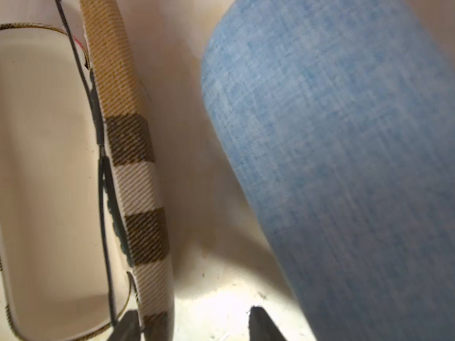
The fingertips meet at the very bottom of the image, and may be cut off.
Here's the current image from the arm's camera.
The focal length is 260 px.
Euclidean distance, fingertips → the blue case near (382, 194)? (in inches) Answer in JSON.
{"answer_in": 2.9}
